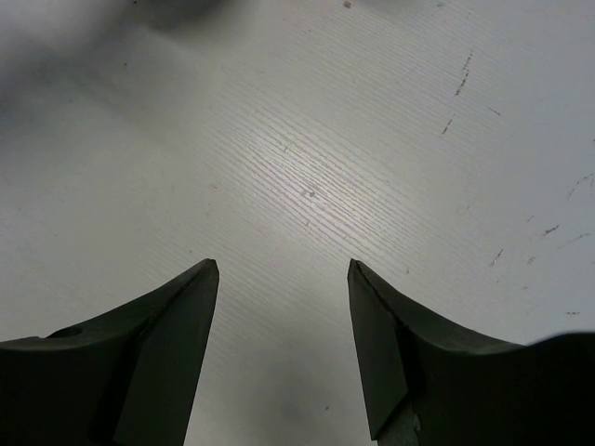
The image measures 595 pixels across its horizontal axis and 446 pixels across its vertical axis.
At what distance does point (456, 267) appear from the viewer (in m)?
0.26

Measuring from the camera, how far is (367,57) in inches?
11.23

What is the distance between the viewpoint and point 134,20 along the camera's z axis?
30.0cm

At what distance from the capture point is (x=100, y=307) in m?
0.28

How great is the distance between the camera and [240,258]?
274mm

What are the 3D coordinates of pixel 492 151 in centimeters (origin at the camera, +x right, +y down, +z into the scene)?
(14.6, -5.8, 27.2)

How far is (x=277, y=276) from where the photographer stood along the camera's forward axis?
271mm

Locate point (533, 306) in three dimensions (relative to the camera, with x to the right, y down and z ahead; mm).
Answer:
(169, 56, 258)

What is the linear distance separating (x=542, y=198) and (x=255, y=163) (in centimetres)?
21.6

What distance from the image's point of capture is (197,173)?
0.28 m

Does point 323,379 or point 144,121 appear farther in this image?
point 144,121

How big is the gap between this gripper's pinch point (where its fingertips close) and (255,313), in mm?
131

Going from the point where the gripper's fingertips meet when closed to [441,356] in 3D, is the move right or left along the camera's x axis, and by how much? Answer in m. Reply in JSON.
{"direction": "right", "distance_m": 0.029}

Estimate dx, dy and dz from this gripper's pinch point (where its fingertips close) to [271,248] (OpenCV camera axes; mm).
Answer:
(-13, -2, 124)

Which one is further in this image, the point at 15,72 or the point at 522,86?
the point at 15,72

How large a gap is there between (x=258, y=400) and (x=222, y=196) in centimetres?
15.3

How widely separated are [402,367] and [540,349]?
0.04 m

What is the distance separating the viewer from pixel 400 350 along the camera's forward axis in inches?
3.07

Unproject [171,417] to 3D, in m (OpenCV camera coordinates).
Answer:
(-0.035, 0.052, 0.099)

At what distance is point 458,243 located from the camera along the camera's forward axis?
0.873 ft

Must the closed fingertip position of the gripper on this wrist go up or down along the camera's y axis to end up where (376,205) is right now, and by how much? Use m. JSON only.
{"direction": "up", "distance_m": 0.034}

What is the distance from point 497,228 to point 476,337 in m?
0.22

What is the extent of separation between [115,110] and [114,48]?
0.05 meters

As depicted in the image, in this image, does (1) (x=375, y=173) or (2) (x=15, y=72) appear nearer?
(1) (x=375, y=173)

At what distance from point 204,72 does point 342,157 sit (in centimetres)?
13.2
